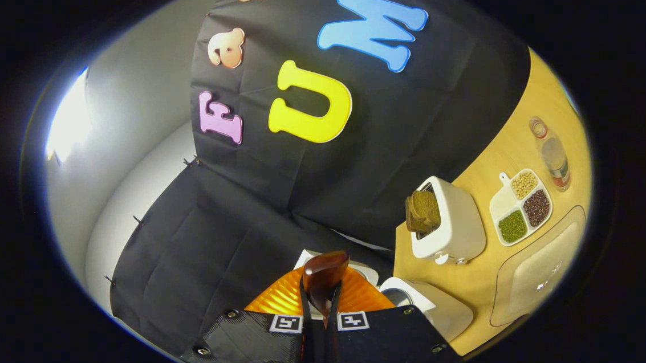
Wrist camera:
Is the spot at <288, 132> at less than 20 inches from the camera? no
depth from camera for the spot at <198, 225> 38.0 inches
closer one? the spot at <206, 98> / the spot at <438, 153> the spot at <438, 153>
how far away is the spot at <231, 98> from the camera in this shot 26.0 inches
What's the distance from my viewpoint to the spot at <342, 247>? 36.2 inches
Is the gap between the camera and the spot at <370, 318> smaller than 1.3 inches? no
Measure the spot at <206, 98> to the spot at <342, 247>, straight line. 43.7 inches
